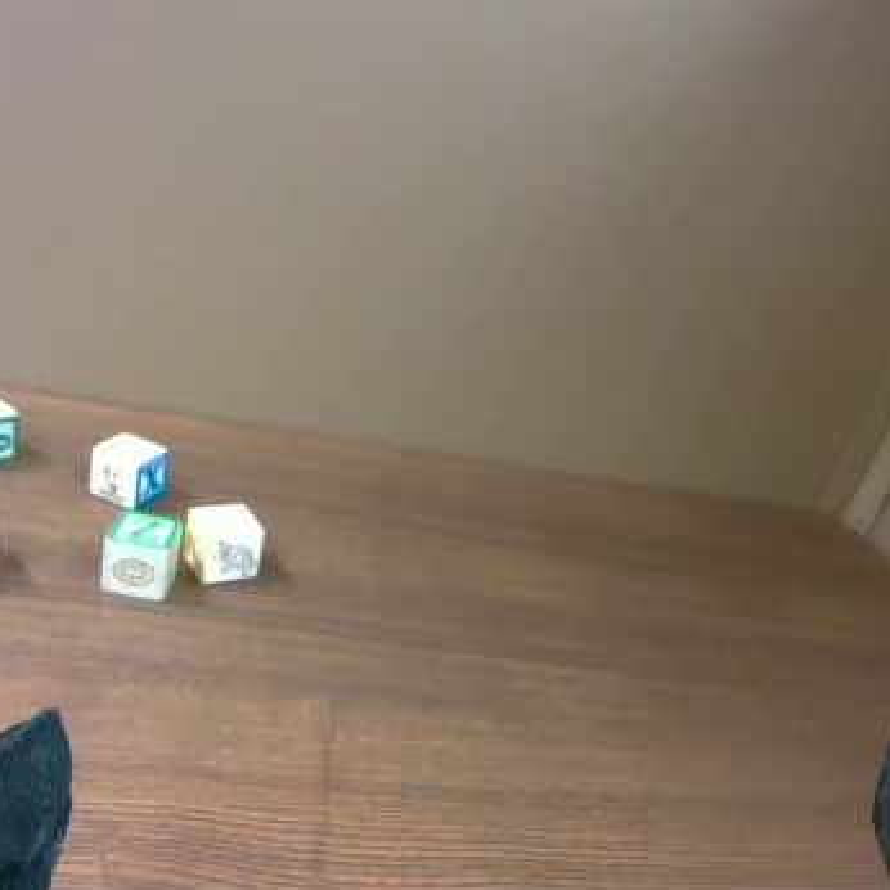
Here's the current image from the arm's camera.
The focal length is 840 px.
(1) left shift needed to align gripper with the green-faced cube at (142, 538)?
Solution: Yes.
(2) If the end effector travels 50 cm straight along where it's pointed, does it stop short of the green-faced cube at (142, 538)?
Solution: No.
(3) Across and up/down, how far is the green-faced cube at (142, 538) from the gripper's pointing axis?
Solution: Left: 16.2 cm, down: 13.0 cm.
